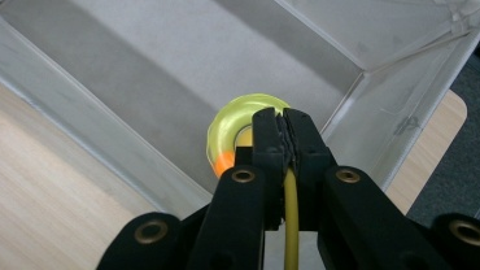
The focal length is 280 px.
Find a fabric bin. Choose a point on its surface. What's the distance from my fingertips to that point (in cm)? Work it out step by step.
Where the fingertips would meet: pixel (276, 130), depth ≈ 11.2 cm
Fabric bin: pixel (396, 107), depth ≈ 25.0 cm
Ahead = object depth − fingertip depth = 25.0 − 11.2 = 13.8 cm
Right of the fingertips ≈ 11.8 cm
Down from the fingertips ≈ -1.3 cm
Distance = √(ahead² + right² + down²) = √(13.8² + 11.8² + (-1.3)²) = 18.2 cm
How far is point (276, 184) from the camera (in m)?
0.083
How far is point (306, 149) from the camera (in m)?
0.084
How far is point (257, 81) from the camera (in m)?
0.387
